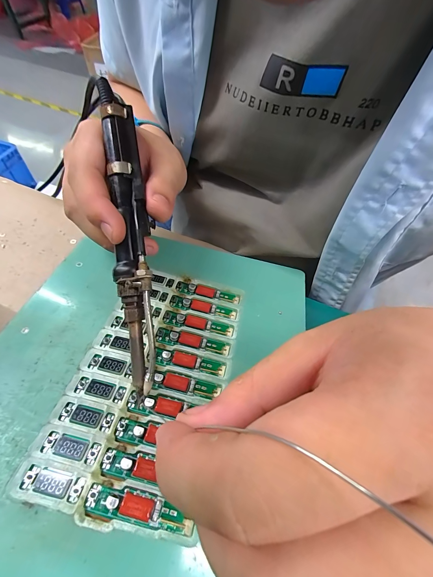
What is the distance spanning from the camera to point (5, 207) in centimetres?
31.1

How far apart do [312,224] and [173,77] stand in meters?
0.17

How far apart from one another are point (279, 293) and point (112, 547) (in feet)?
0.65

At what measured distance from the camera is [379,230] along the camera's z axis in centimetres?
18.3

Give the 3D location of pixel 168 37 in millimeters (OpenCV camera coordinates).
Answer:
(-36, -187, 197)

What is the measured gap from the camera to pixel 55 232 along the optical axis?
11.45 inches

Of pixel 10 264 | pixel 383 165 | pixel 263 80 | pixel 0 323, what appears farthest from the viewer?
pixel 10 264

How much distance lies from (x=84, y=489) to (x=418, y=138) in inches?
10.48

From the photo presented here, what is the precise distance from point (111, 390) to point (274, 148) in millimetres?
223

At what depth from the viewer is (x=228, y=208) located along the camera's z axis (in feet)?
0.95

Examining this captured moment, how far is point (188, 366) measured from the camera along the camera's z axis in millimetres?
190

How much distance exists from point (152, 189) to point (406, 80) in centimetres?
16.7

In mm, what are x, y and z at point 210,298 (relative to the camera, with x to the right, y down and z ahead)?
(-5, 8, 232)

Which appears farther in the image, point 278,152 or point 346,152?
point 278,152

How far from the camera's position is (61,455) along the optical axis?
0.479 feet

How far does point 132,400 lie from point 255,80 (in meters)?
0.24

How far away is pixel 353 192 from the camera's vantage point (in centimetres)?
18.8

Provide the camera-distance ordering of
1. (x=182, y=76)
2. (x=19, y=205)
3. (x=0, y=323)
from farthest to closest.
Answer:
(x=19, y=205), (x=0, y=323), (x=182, y=76)

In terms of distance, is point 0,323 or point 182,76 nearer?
point 182,76

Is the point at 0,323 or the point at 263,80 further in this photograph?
the point at 0,323

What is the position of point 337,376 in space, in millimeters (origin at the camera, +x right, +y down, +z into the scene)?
(32, 23, 70)

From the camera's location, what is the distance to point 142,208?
0.561 ft

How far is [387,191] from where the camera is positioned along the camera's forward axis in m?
0.17
